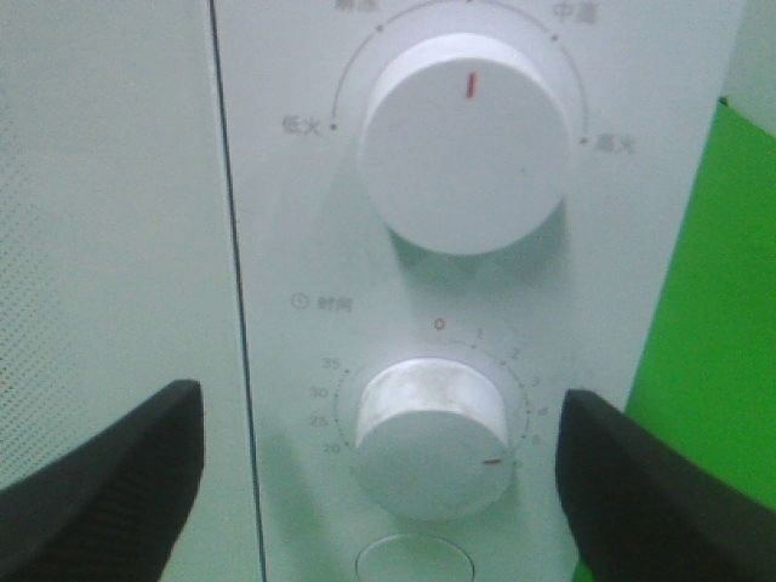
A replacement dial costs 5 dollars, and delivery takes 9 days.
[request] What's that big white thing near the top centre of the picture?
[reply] It is a control knob with a red mark on it.
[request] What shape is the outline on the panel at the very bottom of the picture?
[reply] It looks round, though its lower part is cut off by the photo's edge.
[request] Which way should the end effector shift to line up with the larger power knob at (467, 144), left or right?
[reply] right
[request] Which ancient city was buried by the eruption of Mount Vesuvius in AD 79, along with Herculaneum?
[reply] Pompeii was buried by that eruption.
[request] How much more must the gripper move forward for its fingers to be level with the round button at (412, 561), in meters? A rough figure will do.
[reply] about 0.03 m
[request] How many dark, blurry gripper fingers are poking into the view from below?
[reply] Two.
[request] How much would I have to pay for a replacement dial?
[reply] A replacement dial costs 5 dollars.
